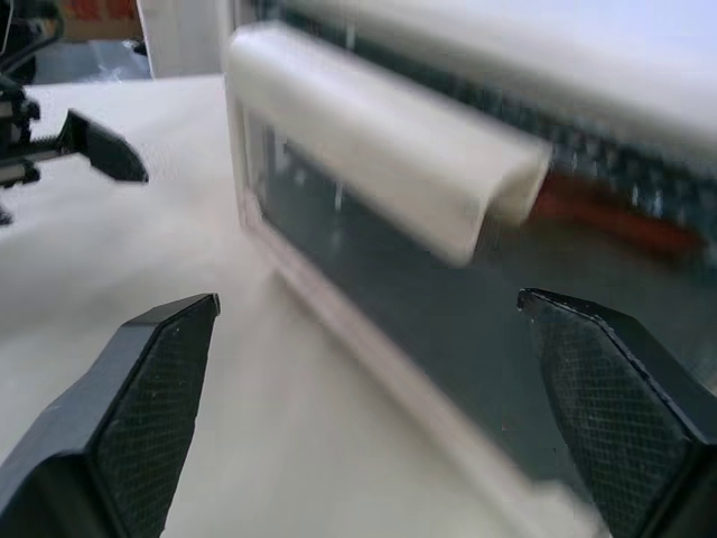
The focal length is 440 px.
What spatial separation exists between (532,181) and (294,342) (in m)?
0.20

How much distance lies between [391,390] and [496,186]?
17.5cm

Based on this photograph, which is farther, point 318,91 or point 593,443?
point 318,91

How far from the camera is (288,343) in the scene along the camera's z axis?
0.900 feet

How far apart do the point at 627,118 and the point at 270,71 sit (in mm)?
109

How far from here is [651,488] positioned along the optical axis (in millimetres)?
60

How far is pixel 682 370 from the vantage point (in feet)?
0.21

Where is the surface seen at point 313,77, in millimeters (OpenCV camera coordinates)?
(-12, -60, 137)

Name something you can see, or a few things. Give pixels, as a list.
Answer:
- sausage tray (611, 214)

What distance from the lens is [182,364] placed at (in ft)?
0.26

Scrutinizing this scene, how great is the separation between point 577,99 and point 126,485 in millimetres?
116

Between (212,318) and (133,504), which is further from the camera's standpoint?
(212,318)

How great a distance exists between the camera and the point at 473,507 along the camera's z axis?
0.20 metres

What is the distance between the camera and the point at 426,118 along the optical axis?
0.11m

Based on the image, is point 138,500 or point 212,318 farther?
point 212,318

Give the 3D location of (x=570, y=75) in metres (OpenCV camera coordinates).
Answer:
(0.049, -0.044, 0.099)

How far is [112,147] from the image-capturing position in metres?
0.25

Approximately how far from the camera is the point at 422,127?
4.39 inches
